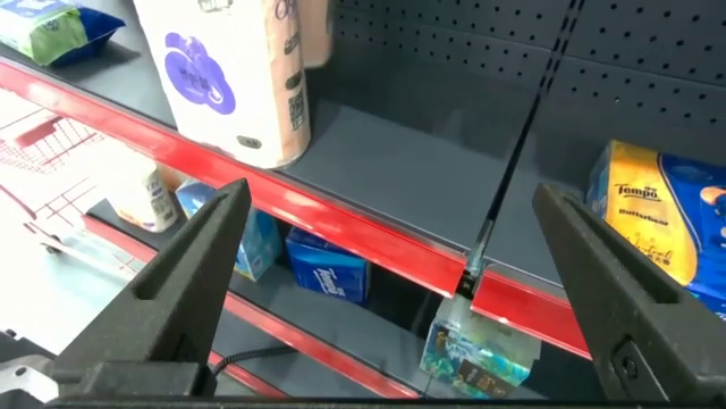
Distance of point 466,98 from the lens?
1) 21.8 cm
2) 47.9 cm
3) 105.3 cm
2)
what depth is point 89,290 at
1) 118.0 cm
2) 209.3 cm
1)
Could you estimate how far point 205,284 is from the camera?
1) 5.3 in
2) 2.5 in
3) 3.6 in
3)
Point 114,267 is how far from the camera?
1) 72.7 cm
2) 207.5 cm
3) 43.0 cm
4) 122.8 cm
4)
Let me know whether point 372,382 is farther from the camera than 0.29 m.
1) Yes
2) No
1)
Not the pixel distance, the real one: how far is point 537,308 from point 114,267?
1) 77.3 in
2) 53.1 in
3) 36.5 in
2)
